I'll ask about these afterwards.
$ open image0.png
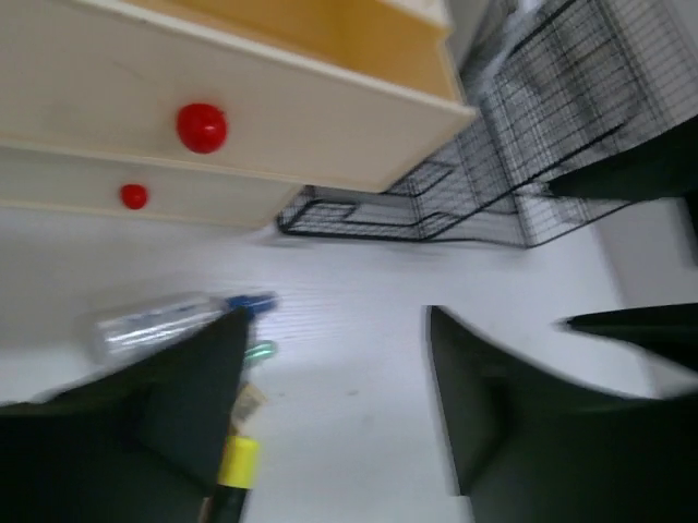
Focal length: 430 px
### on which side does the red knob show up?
left

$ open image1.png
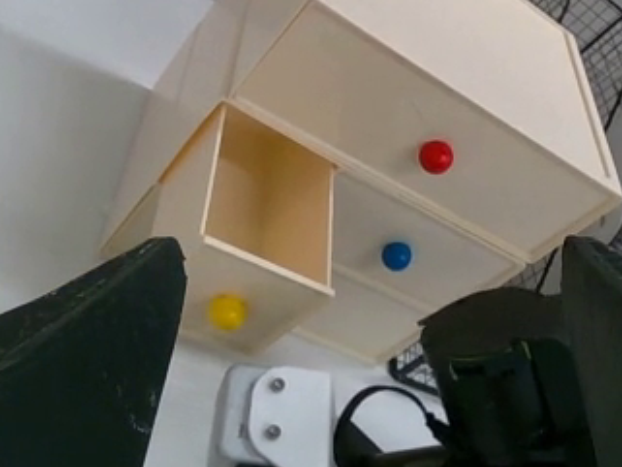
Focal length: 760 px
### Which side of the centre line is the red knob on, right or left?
right

